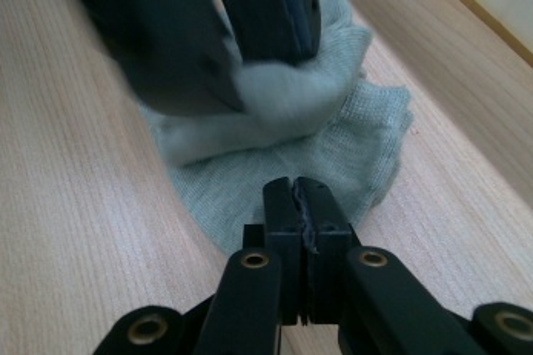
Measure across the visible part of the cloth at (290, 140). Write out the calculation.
Actual size: about 6.4 cm
Endpoints: (186, 203), (380, 87)
Size in the image = sqrt((380 - 186)^2 + (203 - 87)^2) = 226 px
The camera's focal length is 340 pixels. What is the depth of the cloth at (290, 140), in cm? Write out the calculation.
Depth = focal length * actual size / size in the image = 340 * 6.4 / 226 = 9.6 cm
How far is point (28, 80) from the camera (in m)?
0.14
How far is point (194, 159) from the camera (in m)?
0.10
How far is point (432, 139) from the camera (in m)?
0.12
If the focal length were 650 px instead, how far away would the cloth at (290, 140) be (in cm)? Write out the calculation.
Depth = focal length * actual size / size in the image = 650 * 6.4 / 226 = 18.4 cm
